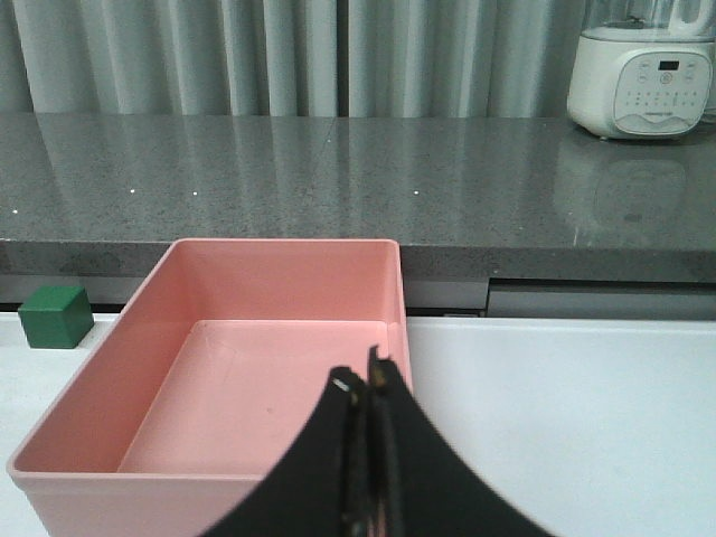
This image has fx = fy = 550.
- Checking: how far is the surface at (467, 460) from my camera right now? Roughly is fine.
- By my estimate, the surface at (467, 460) is 45cm from the camera.
- Check whether the distance from the camera to the surface at (546, 60) exceeds 180cm. Write 1 for yes and 0 for no.
- 0
- What's the distance from my viewpoint to the surface at (99, 238)? Roughly is fine.
- From the lens, the surface at (99, 238) is about 61cm away.
- How much is the distance from the surface at (467, 460) to the surface at (375, 483)? Roughly is fine.
- As the crow flies, the surface at (467, 460) to the surface at (375, 483) is 39cm.
- Which lies at the greater depth: the surface at (393, 248) or the surface at (375, 483)?
- Looking at the surface at (393, 248) and the surface at (375, 483), the one further back is the surface at (393, 248).
